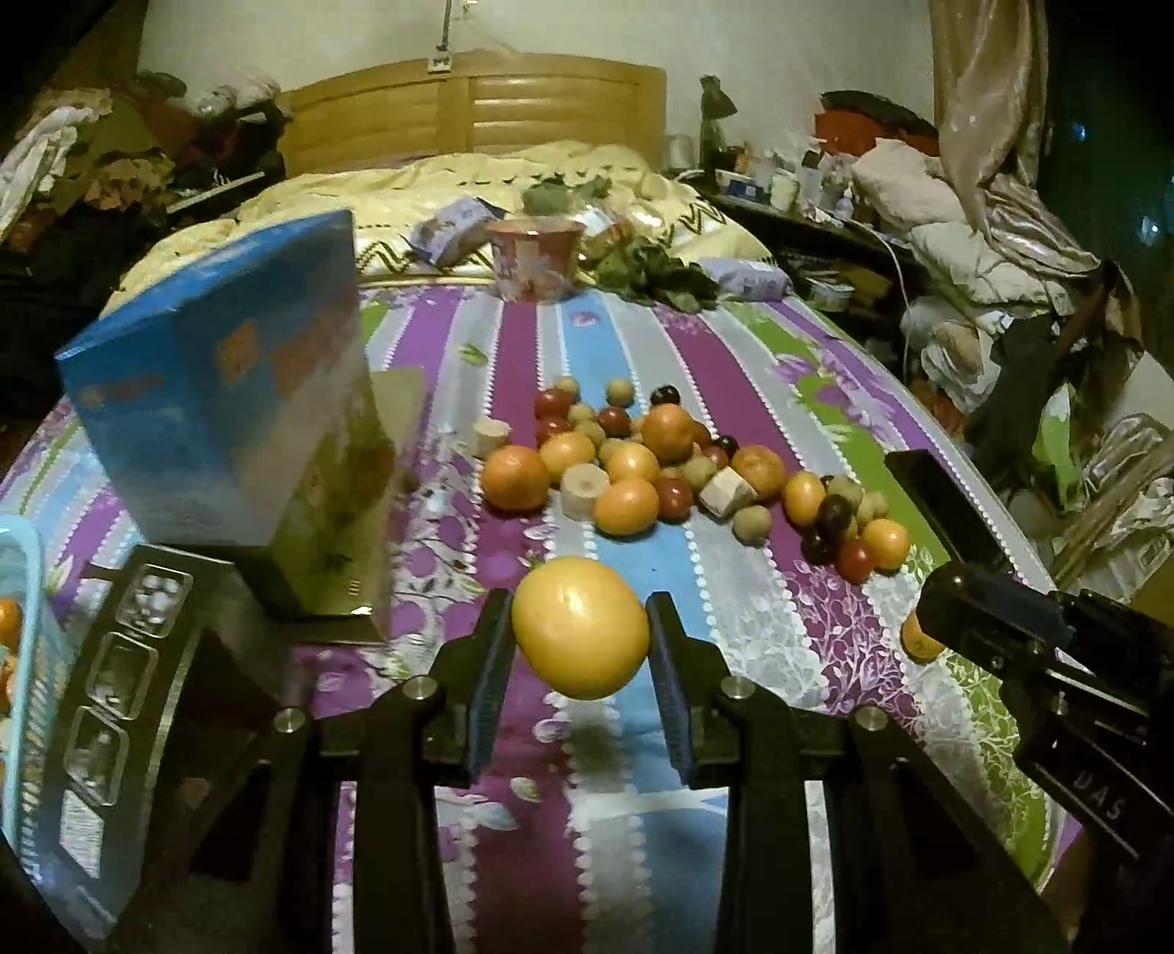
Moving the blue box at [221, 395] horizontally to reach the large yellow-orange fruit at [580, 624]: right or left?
right
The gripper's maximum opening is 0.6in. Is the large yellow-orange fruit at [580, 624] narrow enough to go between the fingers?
No
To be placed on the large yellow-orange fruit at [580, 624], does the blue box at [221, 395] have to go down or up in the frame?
down
